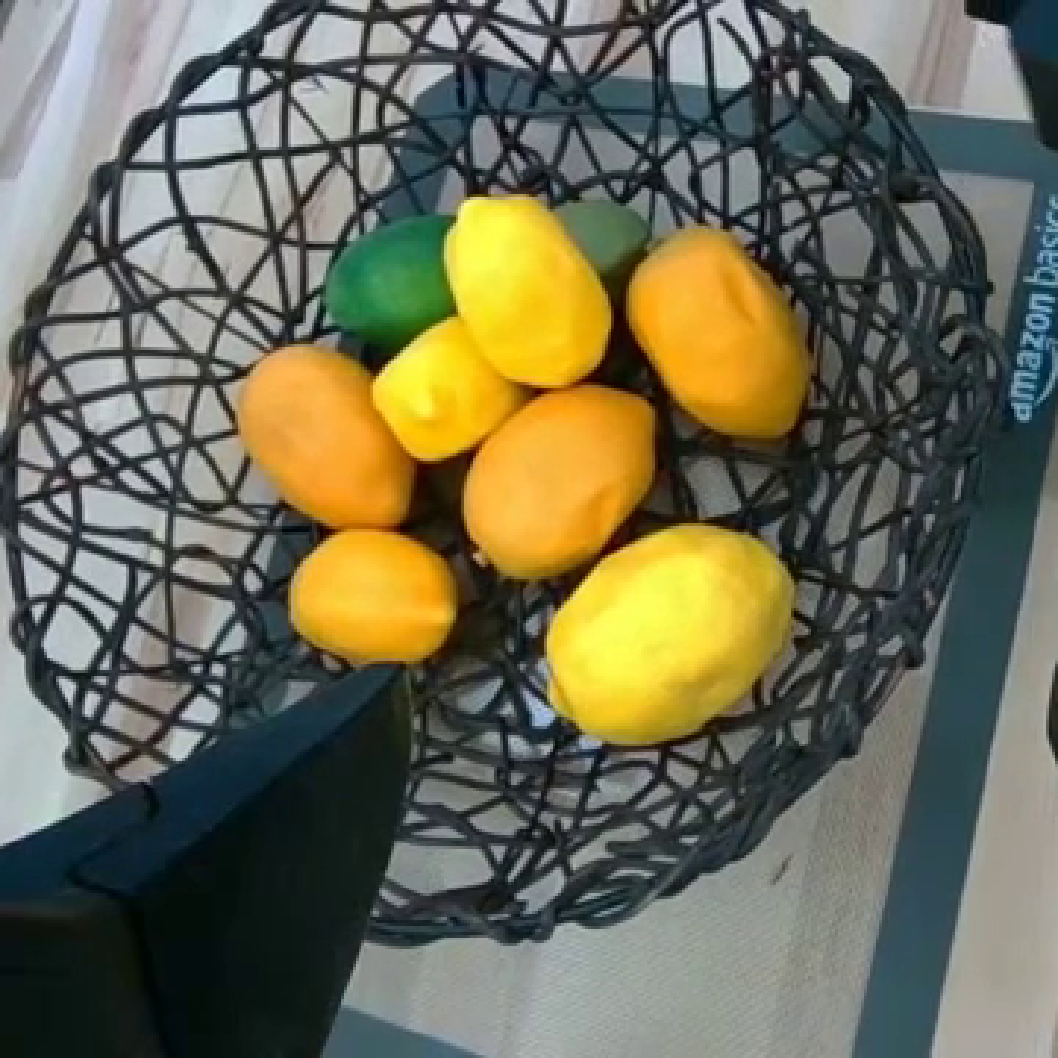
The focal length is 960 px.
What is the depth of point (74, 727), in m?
0.28
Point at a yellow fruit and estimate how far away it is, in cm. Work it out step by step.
Location: (671, 630)
Edge pixels: (582, 729), (752, 538)
Size in pixels = √((752 − 582)² + (729 − 538)²) = 256 px
Actual size ≈ 8.1 cm
Depth = focal length × actual size / size in pixels = 960 × 8.1 / 256 = 30.4 cm
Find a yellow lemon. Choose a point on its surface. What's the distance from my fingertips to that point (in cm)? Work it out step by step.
Where the fingertips would meet: at (732, 706), depth ≈ 11.0 cm
Yellow lemon: at (521, 274), depth ≈ 30.1 cm
Forward = object depth − fingertip depth = 30.1 − 11.0 = 19.1 cm
Right of the fingertips ≈ -4.9 cm
Down from the fingertips ≈ -10.3 cm
Total distance = √(forward² + right² + down²) = √(19.1² + (-4.9)² + (-10.3)²) = 22.2 cm
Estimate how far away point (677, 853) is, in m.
0.25
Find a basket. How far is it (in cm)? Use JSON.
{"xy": [683, 107], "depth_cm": 40.7}
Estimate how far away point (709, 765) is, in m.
0.35
